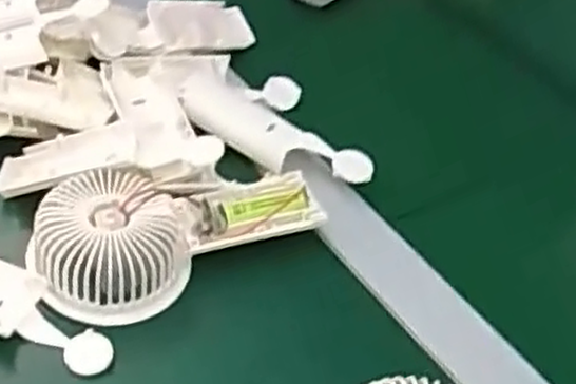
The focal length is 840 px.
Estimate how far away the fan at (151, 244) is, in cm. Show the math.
Opposite edges: (53, 310), (298, 174)
Actual size ≈ 15.4 cm
Apparent size = √((298 - 53)² + (310 - 174)²) = 280 px
Distance from the camera = focal length × actual size / apparent size = 840 × 15.4 / 280 = 46.2 cm
